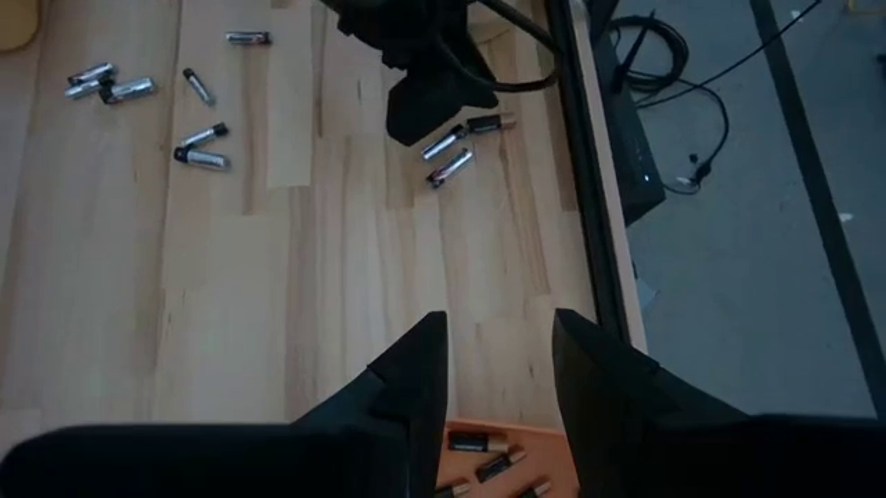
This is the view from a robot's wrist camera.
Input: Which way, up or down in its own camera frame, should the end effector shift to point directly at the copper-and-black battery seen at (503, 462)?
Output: Move down in the image.
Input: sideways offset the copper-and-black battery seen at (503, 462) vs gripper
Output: It's 1.4 inches right.
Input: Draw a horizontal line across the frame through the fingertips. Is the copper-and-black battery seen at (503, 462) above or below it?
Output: In the frame, the copper-and-black battery seen at (503, 462) is below the fingertips.
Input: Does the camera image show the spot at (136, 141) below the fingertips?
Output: No.
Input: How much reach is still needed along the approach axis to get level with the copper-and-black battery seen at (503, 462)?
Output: Something like 7.3 inches.
